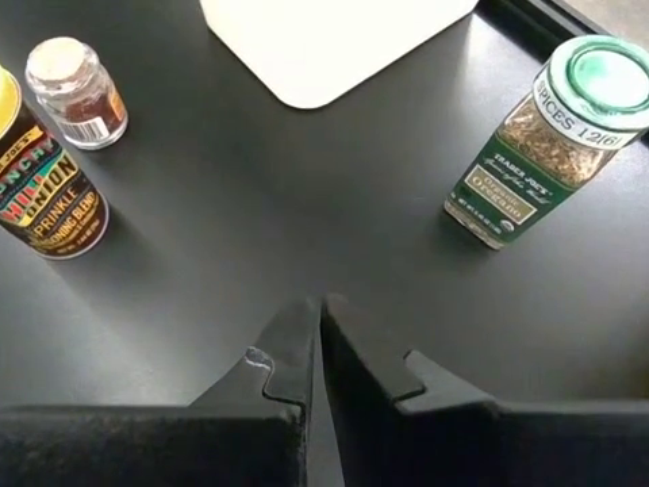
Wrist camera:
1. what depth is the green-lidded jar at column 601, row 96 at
6.2 in
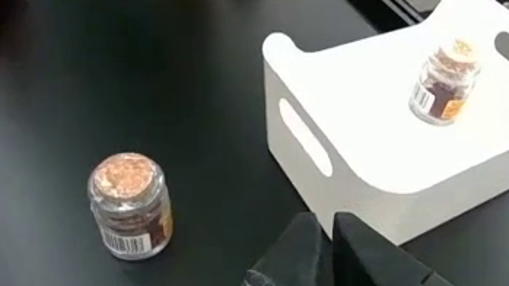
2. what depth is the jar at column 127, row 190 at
9.5 in
